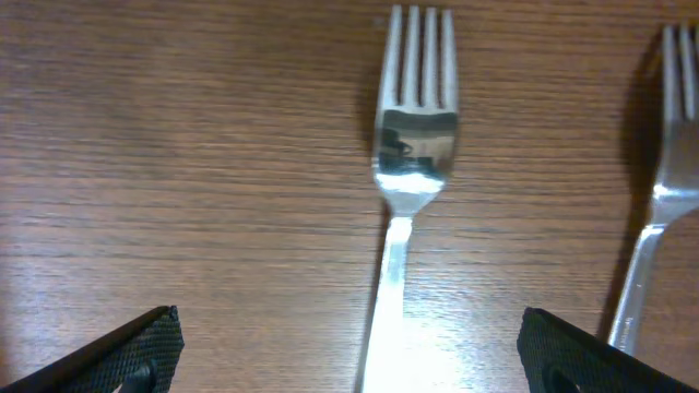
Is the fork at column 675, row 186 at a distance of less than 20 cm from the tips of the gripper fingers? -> Yes.
